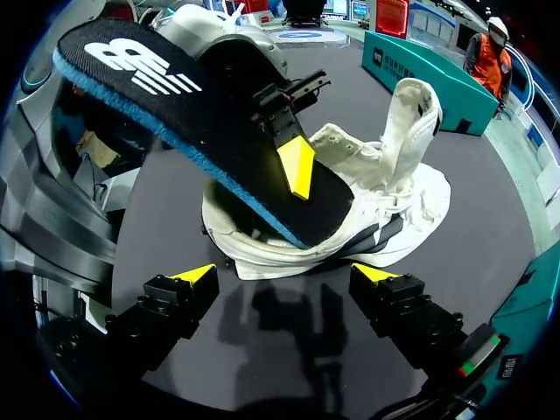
### how far away is point (155, 147) from the camera in this shot
In m, please.
0.340m

### Relative to the camera, is point (367, 257) nearer than point (188, 286)?
nope

### What's the range from the camera to point (152, 266) (m)?
0.206m

### How far is point (297, 126) from point (155, 147) (m)?
0.378m

### Camera distance of point (323, 227) (m)?
0.132m

